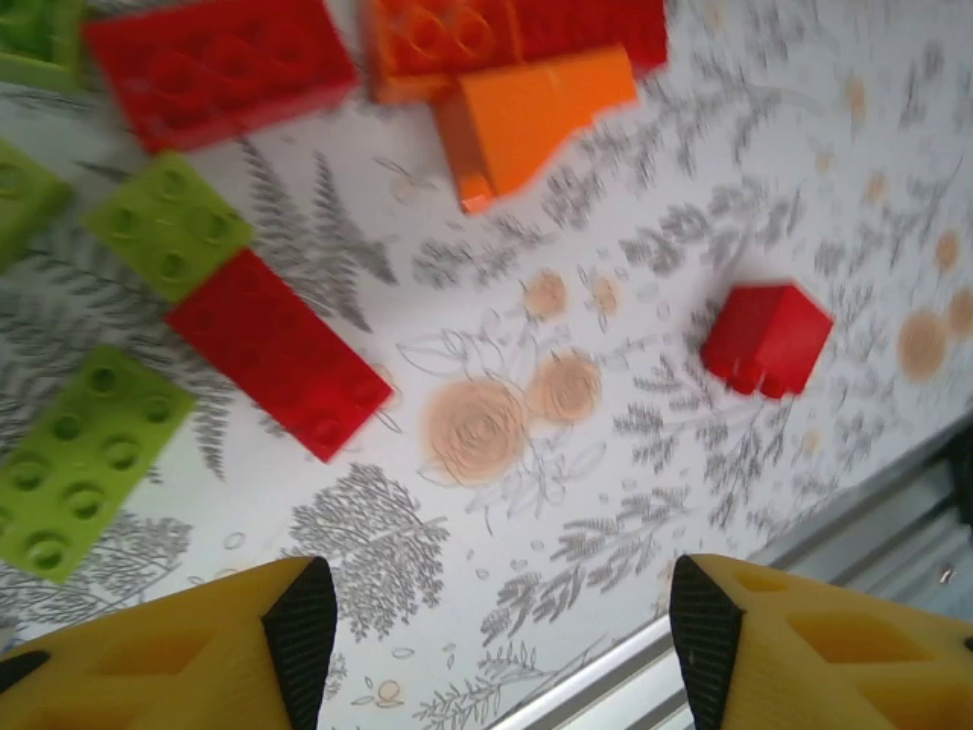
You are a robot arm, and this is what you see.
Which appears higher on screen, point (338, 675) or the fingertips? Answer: the fingertips
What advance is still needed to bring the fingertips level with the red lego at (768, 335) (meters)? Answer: 0.148m
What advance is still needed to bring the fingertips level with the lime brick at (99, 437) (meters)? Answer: 0.072m
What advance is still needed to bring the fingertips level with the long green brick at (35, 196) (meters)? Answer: 0.085m
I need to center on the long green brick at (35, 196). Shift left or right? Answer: left
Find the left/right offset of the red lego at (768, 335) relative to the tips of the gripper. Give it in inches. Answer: right 4.3in
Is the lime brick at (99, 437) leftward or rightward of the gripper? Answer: left
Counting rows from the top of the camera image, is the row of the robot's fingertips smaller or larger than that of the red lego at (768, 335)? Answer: larger
